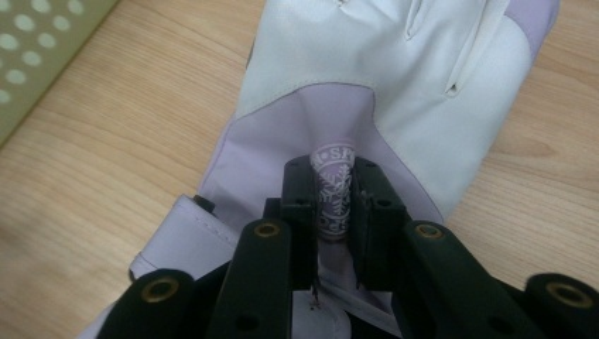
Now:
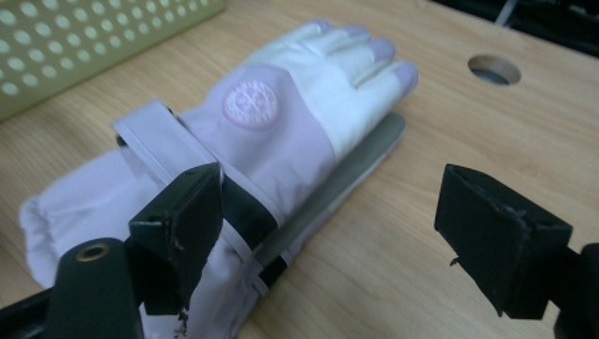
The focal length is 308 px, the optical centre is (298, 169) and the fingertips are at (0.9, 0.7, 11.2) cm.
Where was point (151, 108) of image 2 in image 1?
[179, 213]
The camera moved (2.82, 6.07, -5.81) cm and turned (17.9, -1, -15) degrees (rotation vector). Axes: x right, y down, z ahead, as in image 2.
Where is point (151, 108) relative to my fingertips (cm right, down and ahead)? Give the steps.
In image 1: (179, 213)
Lens distortion: small
Without the rotation = (179, 213) rotated by (-17.9, 1, 15) degrees = (155, 281)
Disparity in y = 281 - 108 = 173 px
Pixels from centre = 281 - 169 = 112 px
Depth = (focal length × move down - pixels from centre × move ahead) / disparity = (308 × 6.07 - 112 × (-5.81)) / 173 = (1869.56 - (-650.72)) / 173 = 2520.28 / 173 = 14.6 cm
Right of the camera = (x - centre x) × depth / focal length = (151 - 298) × 14.6 / 308 = -7.0 cm
Down from the camera = (y - centre y) × depth / focal length = (108 - 169) × 14.6 / 308 = -2.9 cm
From the fingertips = (right, down, depth) - fingertips = (-7.0, -2.9, 14.6) - (0.9, 0.7, 11.2) = (-7.9, -3.6, 3.4) cm
Would the fingertips close on that exact spot? no
